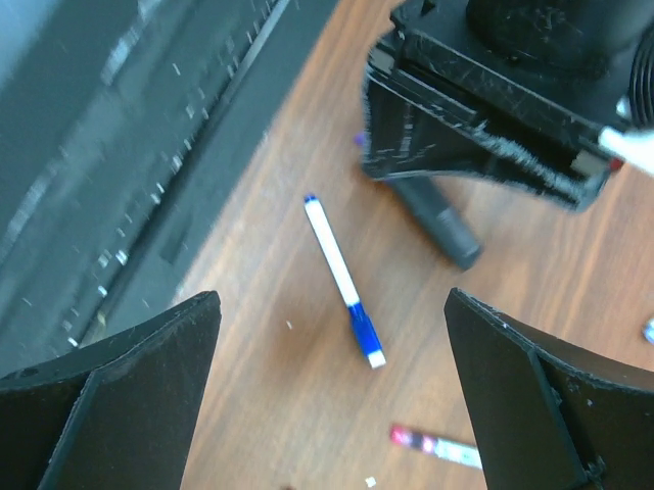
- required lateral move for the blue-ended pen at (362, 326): Right.
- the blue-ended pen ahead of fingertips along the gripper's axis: 4.0 centimetres.
